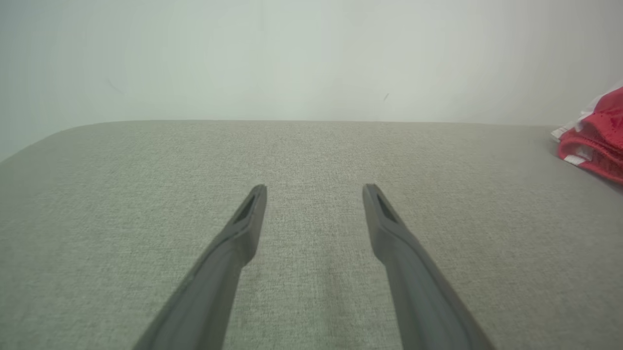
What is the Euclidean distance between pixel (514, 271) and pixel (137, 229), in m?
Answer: 0.29 m
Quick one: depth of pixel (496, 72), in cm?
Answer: 54 cm
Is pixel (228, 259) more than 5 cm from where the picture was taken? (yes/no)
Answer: yes
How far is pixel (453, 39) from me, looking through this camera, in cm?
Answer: 49 cm
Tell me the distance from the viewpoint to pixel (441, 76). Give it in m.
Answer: 0.53 m
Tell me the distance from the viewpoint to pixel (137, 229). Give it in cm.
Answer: 19 cm
